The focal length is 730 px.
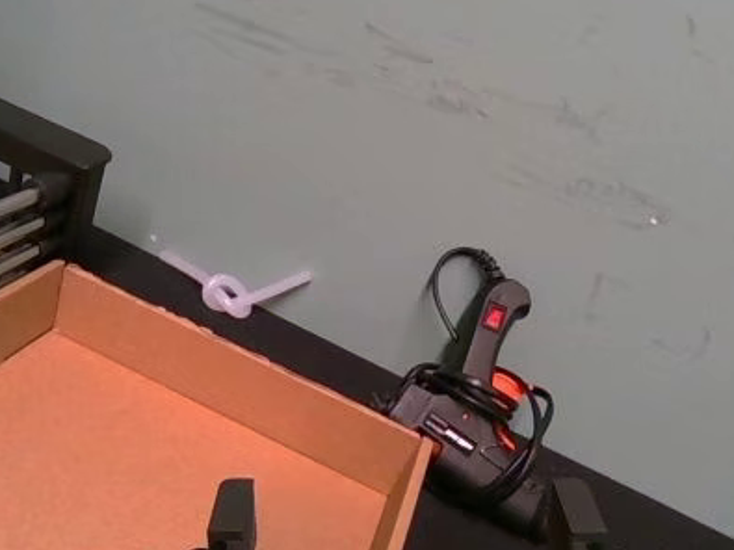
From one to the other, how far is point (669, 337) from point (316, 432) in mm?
189

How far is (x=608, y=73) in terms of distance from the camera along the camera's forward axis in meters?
0.34

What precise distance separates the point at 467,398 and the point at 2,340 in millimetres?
217

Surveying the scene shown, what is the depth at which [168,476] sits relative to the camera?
316mm

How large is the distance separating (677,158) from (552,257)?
78 millimetres

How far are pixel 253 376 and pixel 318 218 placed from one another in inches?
4.41

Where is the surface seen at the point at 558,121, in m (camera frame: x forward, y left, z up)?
(0.359, -0.094, 0.075)

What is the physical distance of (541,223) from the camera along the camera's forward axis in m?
0.38

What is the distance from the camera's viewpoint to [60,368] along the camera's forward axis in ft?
1.15

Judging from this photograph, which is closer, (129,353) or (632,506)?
(129,353)

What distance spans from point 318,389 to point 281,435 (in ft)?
0.11

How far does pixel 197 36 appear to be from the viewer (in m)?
0.41

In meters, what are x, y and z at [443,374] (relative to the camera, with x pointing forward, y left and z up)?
(0.364, -0.038, -0.050)

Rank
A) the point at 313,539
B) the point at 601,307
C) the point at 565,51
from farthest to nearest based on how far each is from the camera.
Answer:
1. the point at 601,307
2. the point at 565,51
3. the point at 313,539

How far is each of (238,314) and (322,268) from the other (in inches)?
2.26

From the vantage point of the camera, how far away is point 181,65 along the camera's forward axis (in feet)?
1.37

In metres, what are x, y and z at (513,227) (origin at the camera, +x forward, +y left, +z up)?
(0.386, -0.077, 0.025)

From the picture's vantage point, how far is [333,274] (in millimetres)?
433

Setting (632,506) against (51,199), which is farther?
(632,506)

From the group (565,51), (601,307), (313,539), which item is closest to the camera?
(313,539)

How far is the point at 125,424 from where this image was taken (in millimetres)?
335

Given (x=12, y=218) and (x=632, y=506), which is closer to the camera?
(x=12, y=218)

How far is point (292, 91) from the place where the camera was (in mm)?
400
